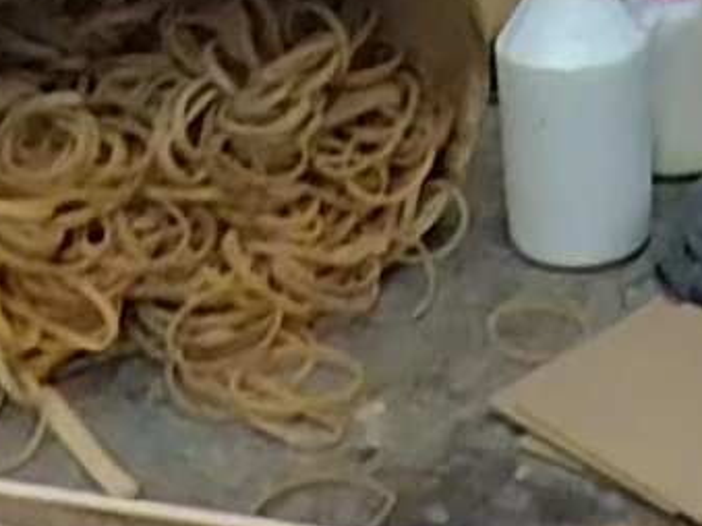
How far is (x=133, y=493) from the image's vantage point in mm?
622

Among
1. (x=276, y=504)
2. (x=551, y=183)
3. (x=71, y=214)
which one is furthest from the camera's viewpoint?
(x=551, y=183)

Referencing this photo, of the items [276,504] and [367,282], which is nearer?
[276,504]

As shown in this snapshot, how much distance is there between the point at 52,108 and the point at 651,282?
29.1 centimetres

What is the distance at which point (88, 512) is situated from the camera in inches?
23.89

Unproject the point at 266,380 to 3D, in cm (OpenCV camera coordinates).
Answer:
(-3.8, 5.2, 67.7)

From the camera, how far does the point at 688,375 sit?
0.646 meters

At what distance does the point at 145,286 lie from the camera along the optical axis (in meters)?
0.694

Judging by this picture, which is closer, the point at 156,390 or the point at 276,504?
the point at 276,504

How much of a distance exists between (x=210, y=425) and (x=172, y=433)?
0.017m

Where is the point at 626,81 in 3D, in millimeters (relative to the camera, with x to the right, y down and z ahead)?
(125, -82, 687)

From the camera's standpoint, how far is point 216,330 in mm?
695

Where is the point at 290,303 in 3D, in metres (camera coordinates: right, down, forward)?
(-0.028, 0.019, 0.702)

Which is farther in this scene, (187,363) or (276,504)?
(187,363)

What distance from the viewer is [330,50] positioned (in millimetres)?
746

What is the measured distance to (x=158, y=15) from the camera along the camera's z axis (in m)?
0.757

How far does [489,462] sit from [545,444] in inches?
0.97

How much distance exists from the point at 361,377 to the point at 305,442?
2.25 inches

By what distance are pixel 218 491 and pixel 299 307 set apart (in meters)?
0.112

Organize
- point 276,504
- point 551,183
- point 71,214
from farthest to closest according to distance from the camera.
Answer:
point 551,183 → point 71,214 → point 276,504

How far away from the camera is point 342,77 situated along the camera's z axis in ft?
2.477

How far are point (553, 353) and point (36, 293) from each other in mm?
233

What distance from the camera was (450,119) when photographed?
0.756 m
